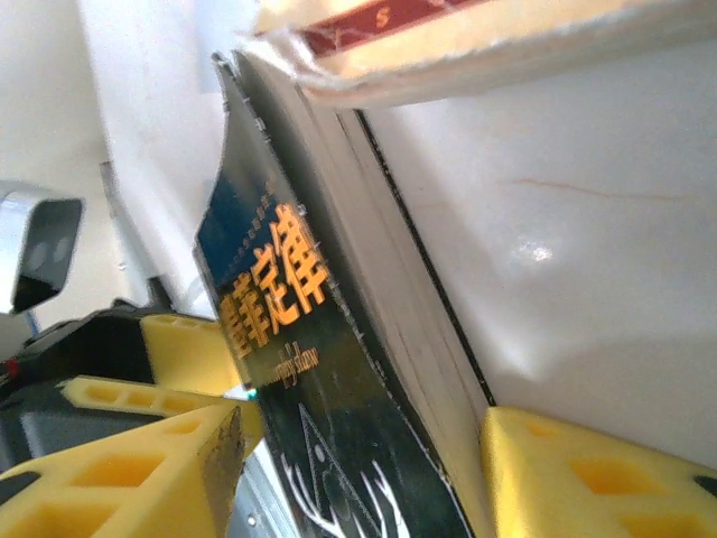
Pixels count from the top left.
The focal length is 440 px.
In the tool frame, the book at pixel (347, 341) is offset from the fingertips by 3 mm to the left, 12 mm up and 14 mm forward.
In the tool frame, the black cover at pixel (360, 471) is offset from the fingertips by 0 mm to the left, 27 mm down and 11 mm forward.
